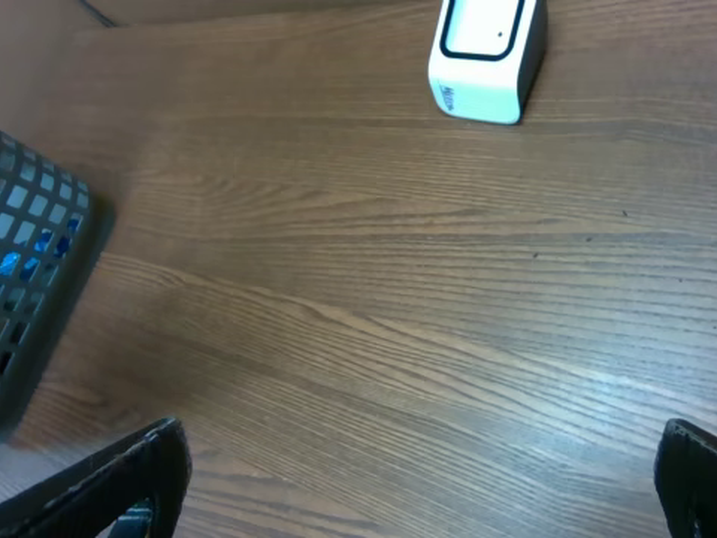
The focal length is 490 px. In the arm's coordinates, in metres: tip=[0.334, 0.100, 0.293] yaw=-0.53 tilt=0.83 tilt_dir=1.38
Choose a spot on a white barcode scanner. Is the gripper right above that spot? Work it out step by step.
White barcode scanner: pixel (489, 47)
Spot straight below the gripper: (559, 442)
Error right in the image: about -0.027 m
Error up in the image: about 0.326 m
Image right, in the arm's axes = (cos(yaw), sin(yaw)) = (cos(-0.53), sin(-0.53)) = (0.863, -0.506)
Image up, in the arm's axes = (-sin(yaw), cos(yaw)) = (0.506, 0.863)
Move = error right * image right + error up * image up = -0.027 * (0.863, -0.506) + 0.326 * (0.506, 0.863) = (0.142, 0.295) m
Goal = tip + move = (0.334, 0.100) + (0.142, 0.295) = (0.476, 0.395) m
Length of the move = sqrt(0.142^2 + 0.295^2) = 0.327 m
Lined up (within 0.02 m)? 0.327 >= 0.02, so no
